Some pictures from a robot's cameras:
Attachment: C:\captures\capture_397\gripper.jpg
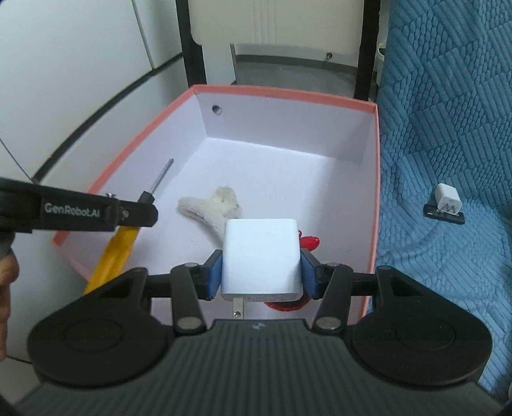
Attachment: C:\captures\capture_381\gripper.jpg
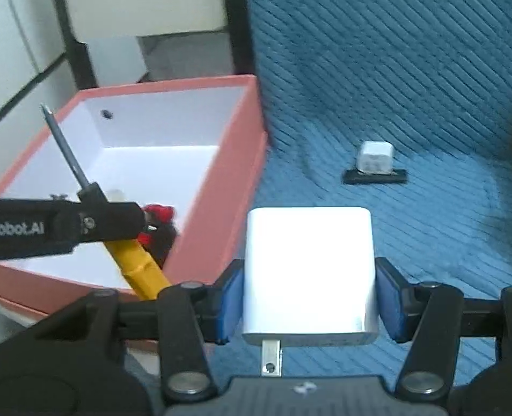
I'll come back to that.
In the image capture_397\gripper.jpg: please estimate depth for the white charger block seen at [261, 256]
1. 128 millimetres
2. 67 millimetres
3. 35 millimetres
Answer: 1
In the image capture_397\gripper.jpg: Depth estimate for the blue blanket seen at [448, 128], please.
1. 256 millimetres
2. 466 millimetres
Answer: 1
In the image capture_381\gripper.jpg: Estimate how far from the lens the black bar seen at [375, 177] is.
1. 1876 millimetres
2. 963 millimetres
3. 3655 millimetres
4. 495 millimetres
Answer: 4
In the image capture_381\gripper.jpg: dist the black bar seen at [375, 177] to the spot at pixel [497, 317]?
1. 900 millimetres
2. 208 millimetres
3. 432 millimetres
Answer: 3
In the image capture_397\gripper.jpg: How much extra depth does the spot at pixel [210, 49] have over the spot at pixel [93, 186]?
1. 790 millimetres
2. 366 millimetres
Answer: 2
